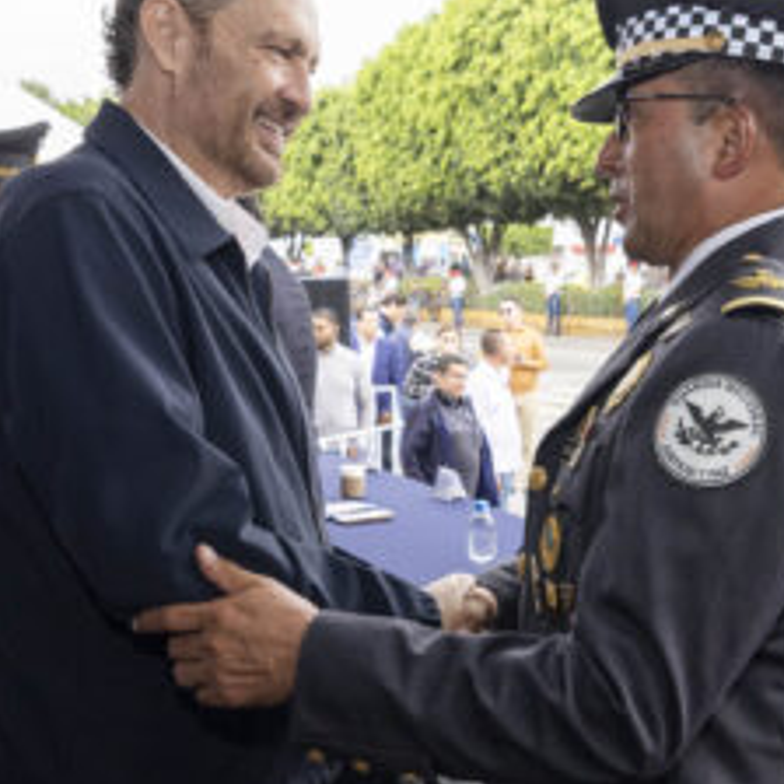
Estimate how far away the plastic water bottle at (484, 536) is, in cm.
367.4
